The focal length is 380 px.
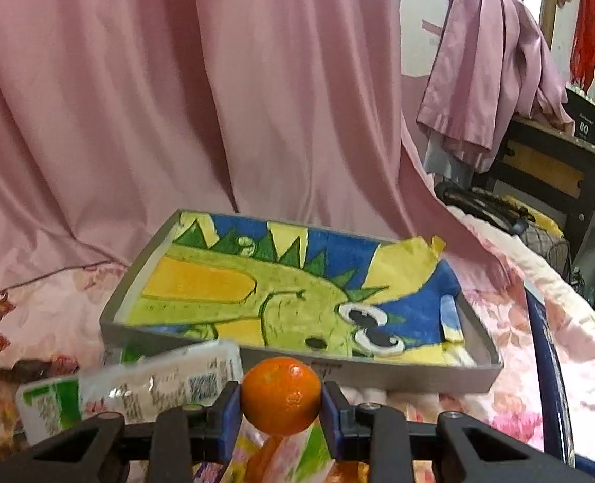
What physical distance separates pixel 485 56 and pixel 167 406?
0.87 m

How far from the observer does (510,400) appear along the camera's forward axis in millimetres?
326

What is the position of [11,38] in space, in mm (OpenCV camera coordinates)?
(-289, -230, 272)

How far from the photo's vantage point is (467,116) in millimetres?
745

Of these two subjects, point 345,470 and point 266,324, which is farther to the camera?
point 266,324

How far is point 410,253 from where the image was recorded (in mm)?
510

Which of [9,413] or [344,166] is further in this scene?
[344,166]

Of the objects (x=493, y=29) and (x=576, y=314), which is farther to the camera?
(x=493, y=29)

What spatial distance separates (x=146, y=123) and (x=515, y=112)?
2.692 feet

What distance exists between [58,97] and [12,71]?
0.226ft

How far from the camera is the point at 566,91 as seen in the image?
731mm

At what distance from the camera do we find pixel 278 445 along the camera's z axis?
0.20 meters

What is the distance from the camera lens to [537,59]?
699mm

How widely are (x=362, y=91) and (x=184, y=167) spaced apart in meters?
0.27

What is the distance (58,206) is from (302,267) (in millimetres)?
321

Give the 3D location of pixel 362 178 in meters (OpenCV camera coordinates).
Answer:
(0.096, -0.095, 0.556)

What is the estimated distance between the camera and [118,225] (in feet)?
1.52

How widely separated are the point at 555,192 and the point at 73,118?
3.132 feet

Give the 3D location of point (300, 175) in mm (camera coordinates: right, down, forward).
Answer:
(4, -93, 537)

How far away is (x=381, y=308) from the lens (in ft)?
1.38

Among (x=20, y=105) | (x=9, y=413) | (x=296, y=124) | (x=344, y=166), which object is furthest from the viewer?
(x=344, y=166)

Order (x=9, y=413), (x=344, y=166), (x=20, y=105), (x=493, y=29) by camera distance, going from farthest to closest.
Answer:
(x=493, y=29), (x=344, y=166), (x=20, y=105), (x=9, y=413)

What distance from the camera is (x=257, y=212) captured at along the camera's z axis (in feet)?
1.82
